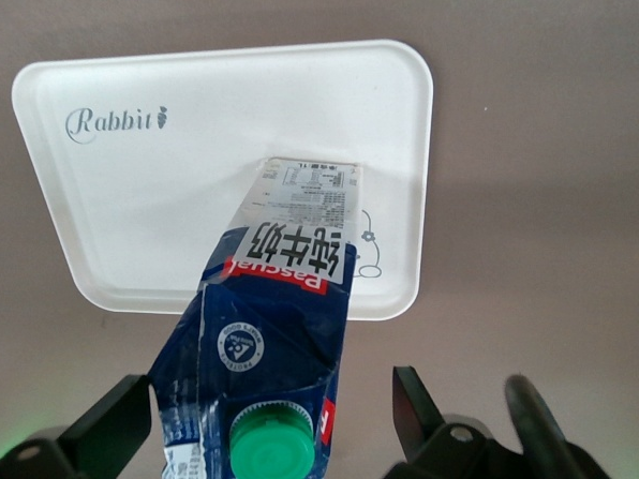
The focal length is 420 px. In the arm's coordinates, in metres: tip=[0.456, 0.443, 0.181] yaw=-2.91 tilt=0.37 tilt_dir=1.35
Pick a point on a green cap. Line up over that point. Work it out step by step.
Green cap: at (265, 449)
Spot straight below the gripper: (320, 201)
Offset right in the image ≈ 0.007 m, ignoring height (the point only appears left of the landing spot because of the viewpoint)
Offset up in the image ≈ 0.014 m, ignoring height (the point only appears below the landing spot because of the viewpoint)
Image right, in the arm's axes = (cos(yaw), sin(yaw)) = (cos(-2.91), sin(-2.91)) = (-0.973, -0.230)
Image up, in the arm's axes = (-sin(yaw), cos(yaw)) = (0.230, -0.973)
Move = offset right · image right + offset up · image up = 0.007 · (-0.973, -0.230) + 0.014 · (0.230, -0.973) = (-0.004, -0.015) m
Goal = tip + move = (0.456, 0.443) + (-0.004, -0.015) = (0.452, 0.428) m
Length of the move = √((-0.004)² + (-0.015)²) = 0.016 m
Lined up already (within 0.02 m)? 0.016 < 0.02, so yes
